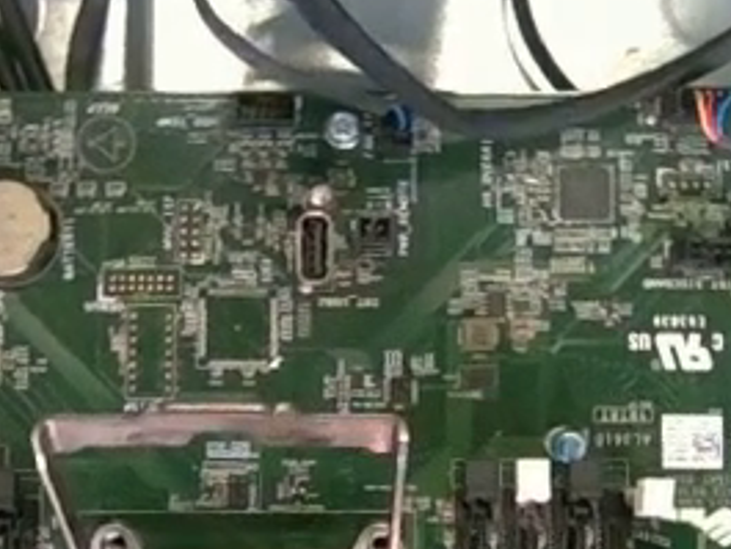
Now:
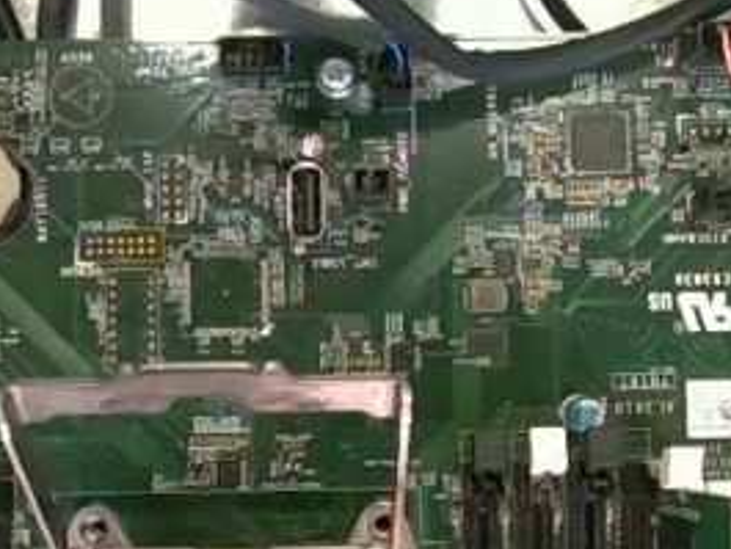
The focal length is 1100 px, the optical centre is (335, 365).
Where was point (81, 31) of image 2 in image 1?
[106, 80]
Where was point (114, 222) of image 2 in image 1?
[135, 260]
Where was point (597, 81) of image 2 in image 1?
[584, 137]
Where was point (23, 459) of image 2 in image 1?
[54, 484]
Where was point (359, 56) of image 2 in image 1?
[365, 113]
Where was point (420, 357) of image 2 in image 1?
[417, 390]
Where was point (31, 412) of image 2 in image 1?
[64, 443]
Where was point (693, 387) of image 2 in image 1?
[668, 421]
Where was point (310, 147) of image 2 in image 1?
[319, 197]
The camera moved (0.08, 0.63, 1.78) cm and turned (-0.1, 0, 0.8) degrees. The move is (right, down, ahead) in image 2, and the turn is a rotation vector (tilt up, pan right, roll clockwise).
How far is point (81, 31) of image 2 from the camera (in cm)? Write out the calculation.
In image 1: (106, 80)
Lens distortion: small
With the camera's turn undone = (106, 80) rotated by (0.1, 0, -0.8) degrees = (102, 81)
Shift in y = 81 - 31 = 50 px
Pixels from centre = 81 - 365 = -284 px
Depth = (focal length · move down - pixels from centre · move ahead) / shift = (1100 · 0.63 - (-284) · 1.78) / 50 = (693 - (-505.52)) / 50 = 1198.52 / 50 = 24.0 cm
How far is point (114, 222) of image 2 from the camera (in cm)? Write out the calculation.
In image 1: (135, 260)
Lens distortion: small
With the camera's turn undone = (135, 260) rotated by (0.1, 0, -0.8) degrees = (134, 261)
Shift in y = 261 - 222 = 39 px
Pixels from centre = 261 - 365 = -104 px
Depth = (focal length · move down - pixels from centre · move ahead) / shift = (1100 · 0.63 - (-104) · 1.78) / 39 = (693 - (-185.12)) / 39 = 878.12 / 39 = 22.5 cm
